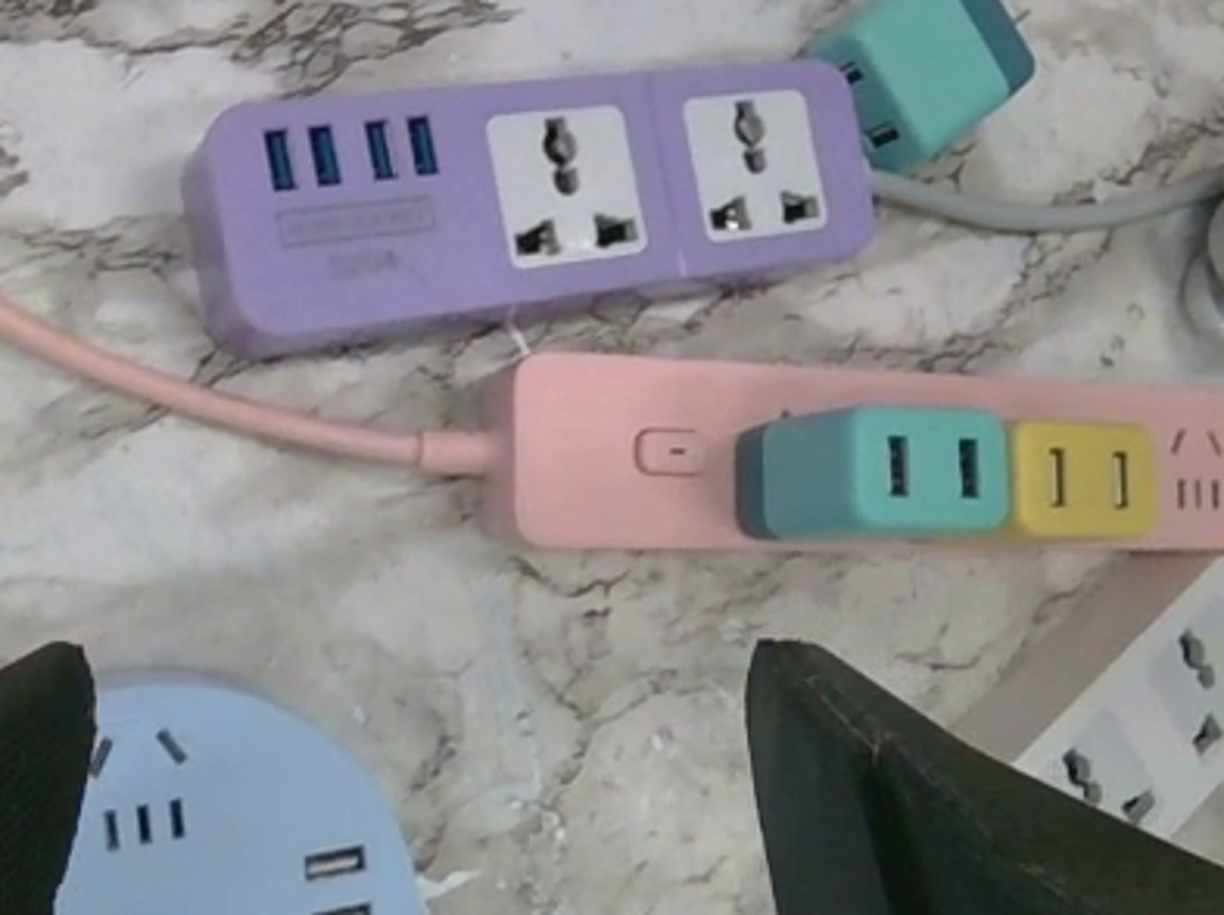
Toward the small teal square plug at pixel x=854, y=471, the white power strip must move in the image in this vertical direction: up.
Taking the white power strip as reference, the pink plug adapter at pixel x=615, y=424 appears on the left side in the photo.
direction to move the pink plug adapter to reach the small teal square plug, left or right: right
